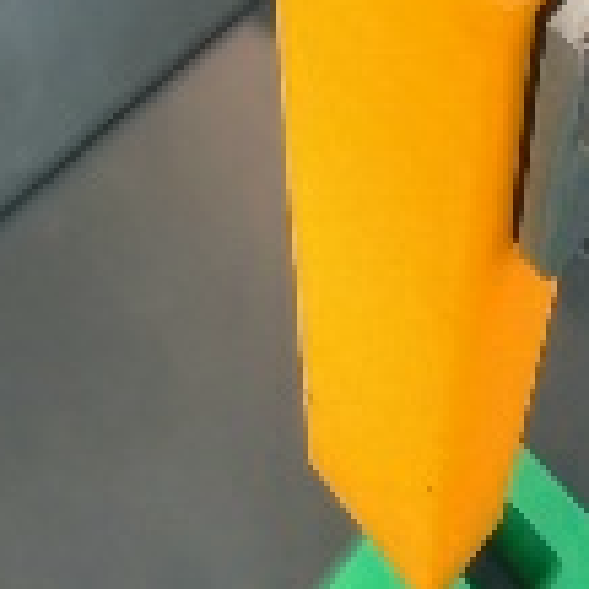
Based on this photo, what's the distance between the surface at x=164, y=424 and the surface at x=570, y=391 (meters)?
0.222 m
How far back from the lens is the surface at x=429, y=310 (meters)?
0.147 m
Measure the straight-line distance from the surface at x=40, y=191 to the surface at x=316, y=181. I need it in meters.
0.428 m
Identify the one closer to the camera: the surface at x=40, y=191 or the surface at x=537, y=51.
The surface at x=537, y=51
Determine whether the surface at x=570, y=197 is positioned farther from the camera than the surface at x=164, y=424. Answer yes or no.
No
